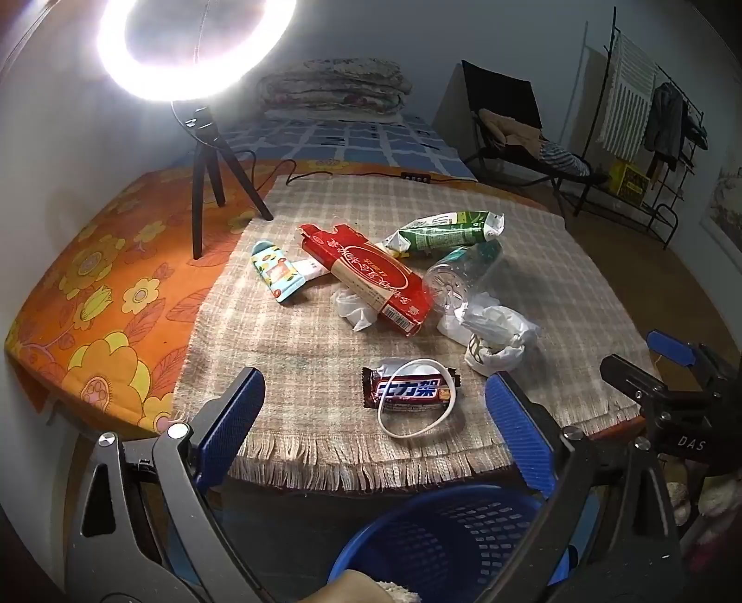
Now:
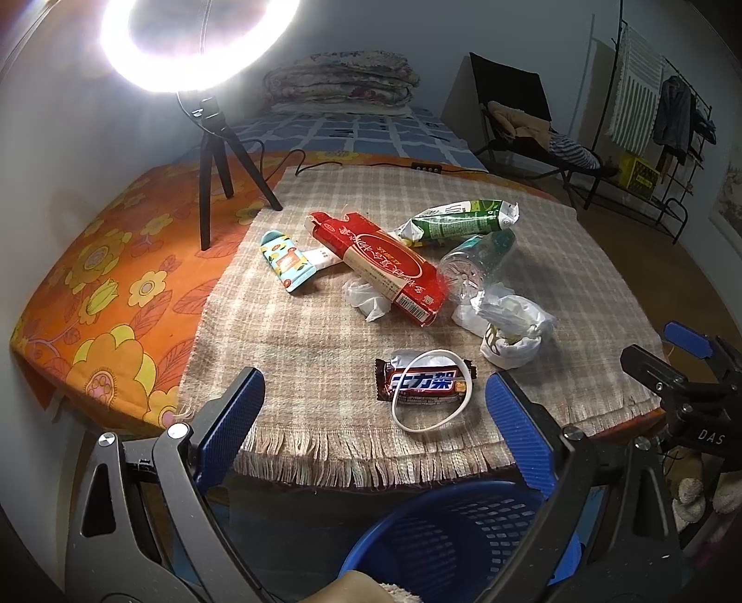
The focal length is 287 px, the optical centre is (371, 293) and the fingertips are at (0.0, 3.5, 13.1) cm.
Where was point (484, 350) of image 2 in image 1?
[468, 359]
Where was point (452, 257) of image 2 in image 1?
[437, 269]
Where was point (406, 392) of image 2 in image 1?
[392, 399]
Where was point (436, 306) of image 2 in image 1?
[421, 317]
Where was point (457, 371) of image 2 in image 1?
[441, 379]
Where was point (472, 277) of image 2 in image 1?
[456, 288]
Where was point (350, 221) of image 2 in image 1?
[339, 233]
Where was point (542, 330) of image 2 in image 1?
[525, 339]
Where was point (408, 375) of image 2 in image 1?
[393, 383]
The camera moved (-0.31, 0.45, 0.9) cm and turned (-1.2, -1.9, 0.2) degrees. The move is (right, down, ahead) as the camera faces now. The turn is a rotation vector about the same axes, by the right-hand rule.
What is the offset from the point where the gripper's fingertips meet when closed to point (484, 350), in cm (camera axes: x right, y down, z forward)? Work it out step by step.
Match in image 1: (468, 359)
Lens distortion: small
With the camera's turn undone = (468, 359) rotated by (1.2, 1.9, -0.2) degrees = (478, 353)
Parallax in x = 478 - 484 = -6 px, too small to triangulate
Estimated depth ≈ 25.1 cm
Right of the camera ≈ 10.6 cm
Down from the camera ≈ 5.4 cm
Offset = (right, down, depth) - fingertips = (10.6, 5.4, 25.1) - (0.0, 3.5, 13.1) = (10.6, 1.9, 12.0) cm
Between the fingers? no
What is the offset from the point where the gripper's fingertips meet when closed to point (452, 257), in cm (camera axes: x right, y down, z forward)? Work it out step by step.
Match in image 1: (437, 269)
Lens distortion: small
With the camera's turn undone = (437, 269) rotated by (1.2, 1.9, -0.2) degrees = (447, 262)
Parallax in x = 447 - 452 = -5 px, too small to triangulate
Estimated depth ≈ 25.6 cm
Right of the camera ≈ 7.5 cm
Down from the camera ≈ -3.4 cm
Offset = (right, down, depth) - fingertips = (7.5, -3.4, 25.6) - (0.0, 3.5, 13.1) = (7.5, -6.9, 12.5) cm
Between the fingers? no
